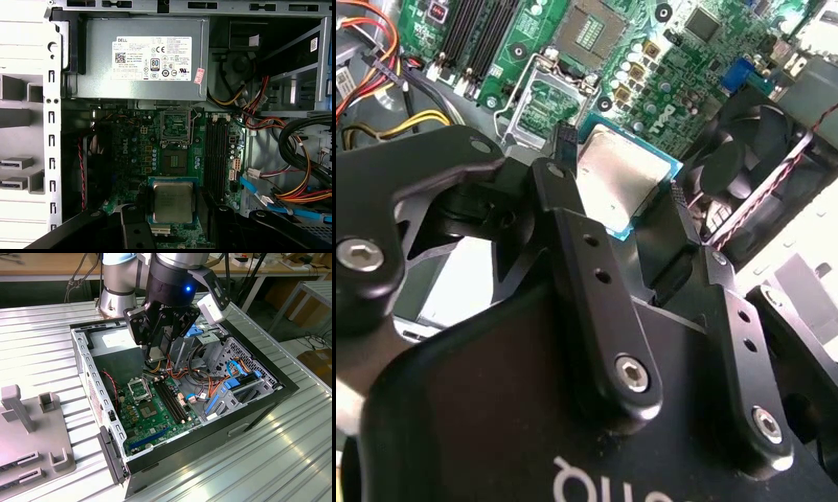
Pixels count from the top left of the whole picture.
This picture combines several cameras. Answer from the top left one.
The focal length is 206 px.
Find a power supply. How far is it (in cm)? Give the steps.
Pixel: (140, 57)
Opposite edges: (86, 55), (207, 59)
Size in pixels = √((207 - 86)² + (59 - 55)²) = 121 px
Actual size ≈ 11.9 cm
Distance = focal length · actual size / size in pixels = 206 · 11.9 / 121 = 20.3 cm
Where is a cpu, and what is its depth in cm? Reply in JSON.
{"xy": [172, 201], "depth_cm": 15.4}
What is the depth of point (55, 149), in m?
0.19
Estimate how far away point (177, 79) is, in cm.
20.2
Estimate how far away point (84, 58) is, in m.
0.20
